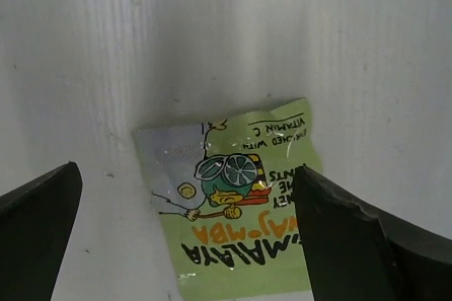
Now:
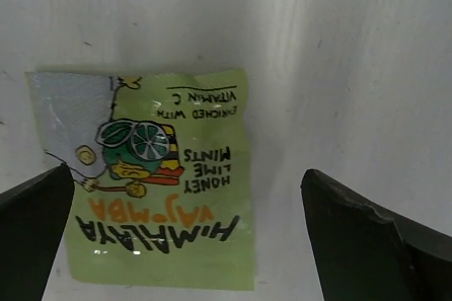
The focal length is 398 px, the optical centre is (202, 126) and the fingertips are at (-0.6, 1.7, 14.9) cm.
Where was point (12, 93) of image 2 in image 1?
[120, 150]
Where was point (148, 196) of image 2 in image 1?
[243, 216]
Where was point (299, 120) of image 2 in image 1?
[359, 131]
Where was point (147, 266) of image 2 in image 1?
[246, 278]
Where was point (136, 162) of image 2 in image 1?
[230, 189]
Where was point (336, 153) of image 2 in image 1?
[395, 154]
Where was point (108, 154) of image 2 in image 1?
[206, 186]
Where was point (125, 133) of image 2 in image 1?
[219, 166]
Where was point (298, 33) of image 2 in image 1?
[346, 62]
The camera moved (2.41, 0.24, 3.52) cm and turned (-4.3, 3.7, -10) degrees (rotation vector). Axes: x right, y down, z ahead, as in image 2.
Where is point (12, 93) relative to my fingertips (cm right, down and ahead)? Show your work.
In image 1: (120, 150)
Lens distortion: small
With the camera's turn undone = (120, 150) rotated by (4.3, -3.7, 10) degrees = (93, 103)
Shift in x = 93 − 12 = 81 px
Pixels from centre = 93 − 202 = -109 px
Depth = (focal length × move right − pixels from centre × move ahead) / shift = (398 × 2.41 − (-109) × 3.52) / 81 = (959.18 − (-383.68)) / 81 = 1342.86 / 81 = 16.6 cm
Right of the camera = (x − centre x) × depth / focal length = (12 − 202) × 16.6 / 398 = -7.9 cm
Down from the camera = (y − centre y) × depth / focal length = (93 − 126) × 16.6 / 398 = -1.4 cm
Offset = (right, down, depth) − fingertips = (-7.9, -1.4, 16.6) − (-0.6, 1.7, 14.9) = (-7.3, -3.1, 1.7) cm
Between the fingers? no
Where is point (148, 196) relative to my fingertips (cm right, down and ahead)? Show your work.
In image 1: (243, 216)
Lens distortion: small
With the camera's turn undone = (243, 216) rotated by (4.3, -3.7, 10) degrees = (204, 188)
Shift in x = 204 − 148 = 56 px
Pixels from centre = 204 − 202 = 2 px
Depth = (focal length × move right − pixels from centre × move ahead) / shift = (398 × 2.41 − 2 × 3.52) / 56 = (959.18 − 7.04) / 56 = 952.14 / 56 = 17.0 cm
Right of the camera = (x − centre x) × depth / focal length = (148 − 202) × 17.0 / 398 = -2.3 cm
Down from the camera = (y − centre y) × depth / focal length = (196 − 126) × 17.0 / 398 = 3.0 cm
Offset = (right, down, depth) − fingertips = (-2.3, 3.0, 17.0) − (-0.6, 1.7, 14.9) = (-1.7, 1.3, 2.1) cm
Between the fingers? no
